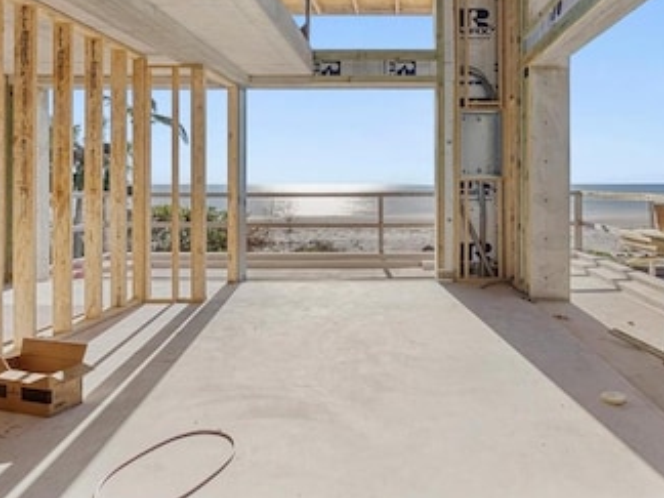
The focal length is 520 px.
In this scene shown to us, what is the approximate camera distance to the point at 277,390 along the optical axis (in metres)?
3.11

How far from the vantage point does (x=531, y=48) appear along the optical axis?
4614 mm

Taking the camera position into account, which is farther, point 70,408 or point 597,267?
point 597,267

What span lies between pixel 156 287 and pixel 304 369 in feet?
11.7

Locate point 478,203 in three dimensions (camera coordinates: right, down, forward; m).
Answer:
(1.78, -0.55, 5.95)

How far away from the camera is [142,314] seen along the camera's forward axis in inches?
205

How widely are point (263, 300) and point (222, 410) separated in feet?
8.70

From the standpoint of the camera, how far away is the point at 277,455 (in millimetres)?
2380

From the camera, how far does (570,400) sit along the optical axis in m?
2.70

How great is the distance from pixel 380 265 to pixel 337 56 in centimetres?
319

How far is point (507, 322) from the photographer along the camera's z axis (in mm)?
4257

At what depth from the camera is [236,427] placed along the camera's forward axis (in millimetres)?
2691

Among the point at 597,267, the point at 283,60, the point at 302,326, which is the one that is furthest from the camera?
the point at 597,267

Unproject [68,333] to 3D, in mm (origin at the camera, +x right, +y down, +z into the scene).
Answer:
(-2029, 632, 4611)

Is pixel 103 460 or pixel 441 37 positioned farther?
pixel 441 37

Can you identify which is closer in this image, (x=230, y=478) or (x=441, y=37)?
(x=230, y=478)

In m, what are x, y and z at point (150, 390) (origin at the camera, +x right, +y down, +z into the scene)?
(-0.99, 0.78, 3.26)

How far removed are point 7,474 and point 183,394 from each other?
863 mm

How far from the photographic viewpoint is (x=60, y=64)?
442 cm

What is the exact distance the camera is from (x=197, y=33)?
470 cm

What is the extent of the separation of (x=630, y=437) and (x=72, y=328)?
4221 mm

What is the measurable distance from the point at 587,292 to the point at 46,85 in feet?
22.2

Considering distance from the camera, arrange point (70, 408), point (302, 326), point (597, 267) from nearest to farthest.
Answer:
point (70, 408) < point (302, 326) < point (597, 267)
